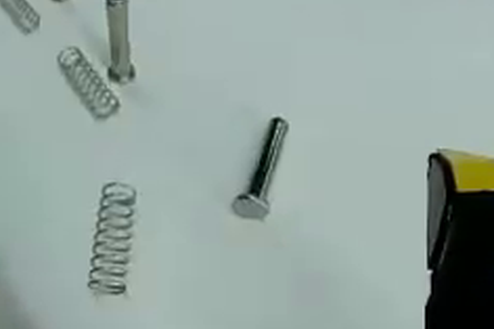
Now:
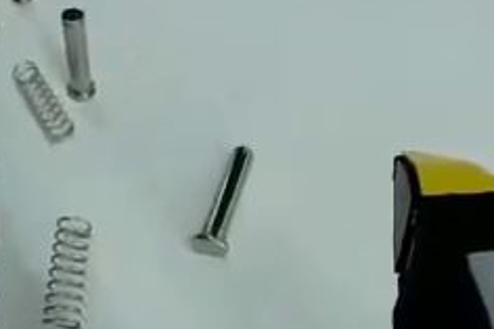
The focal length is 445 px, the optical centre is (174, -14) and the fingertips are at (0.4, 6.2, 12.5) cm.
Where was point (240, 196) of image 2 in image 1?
[278, 163]
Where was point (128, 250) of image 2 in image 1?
[172, 214]
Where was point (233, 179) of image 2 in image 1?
[270, 147]
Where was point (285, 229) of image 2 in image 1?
[322, 197]
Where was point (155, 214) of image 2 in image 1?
[198, 181]
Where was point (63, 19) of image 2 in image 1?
[107, 0]
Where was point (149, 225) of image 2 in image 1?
[192, 191]
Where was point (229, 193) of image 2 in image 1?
[267, 160]
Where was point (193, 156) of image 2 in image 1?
[230, 129]
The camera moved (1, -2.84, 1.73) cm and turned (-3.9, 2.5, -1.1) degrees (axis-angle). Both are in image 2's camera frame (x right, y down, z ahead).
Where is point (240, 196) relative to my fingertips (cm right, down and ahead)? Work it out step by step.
Match in image 1: (278, 163)
Lens distortion: too large to triangulate
Depth by eye ~ 21.3 cm
Right of the camera ~ 3.5 cm
Down from the camera ~ 11.0 cm
From the fingertips = (right, down, depth) - fingertips = (3.5, 11.0, 21.3) - (0.4, 6.2, 12.5) = (3.1, 4.8, 8.8) cm
Between the fingers? no
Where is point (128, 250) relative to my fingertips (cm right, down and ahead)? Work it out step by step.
Match in image 1: (172, 214)
Lens distortion: too large to triangulate
Depth by eye ~ 18.2 cm
Right of the camera ~ -2.1 cm
Down from the camera ~ 12.4 cm
From the fingertips = (right, down, depth) - fingertips = (-2.1, 12.4, 18.2) - (0.4, 6.2, 12.5) = (-2.5, 6.2, 5.7) cm
Between the fingers? no
